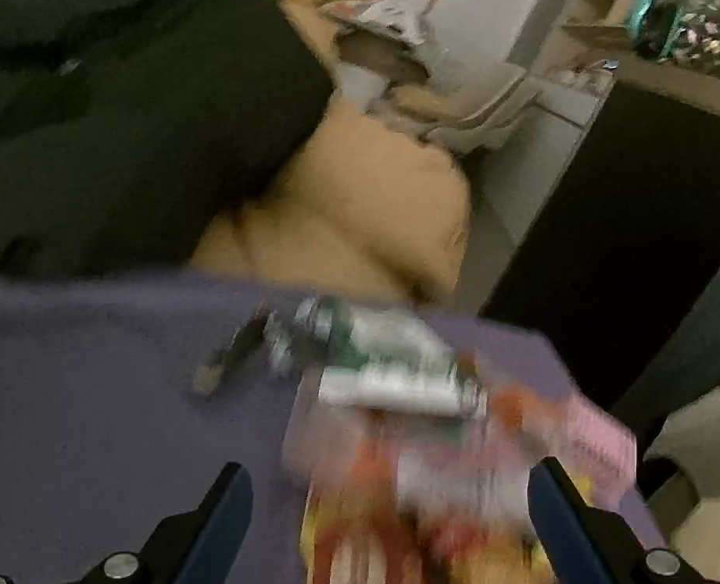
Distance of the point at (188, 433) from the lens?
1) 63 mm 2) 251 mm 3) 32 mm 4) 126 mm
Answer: 2
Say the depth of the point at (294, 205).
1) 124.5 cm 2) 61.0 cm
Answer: 2
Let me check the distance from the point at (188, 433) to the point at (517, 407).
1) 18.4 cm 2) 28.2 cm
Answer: 1
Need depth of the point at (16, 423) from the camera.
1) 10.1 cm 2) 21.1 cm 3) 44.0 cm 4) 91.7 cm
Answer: 2
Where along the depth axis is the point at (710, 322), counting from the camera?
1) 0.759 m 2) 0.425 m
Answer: 2
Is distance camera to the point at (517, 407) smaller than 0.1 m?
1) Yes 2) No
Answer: 2
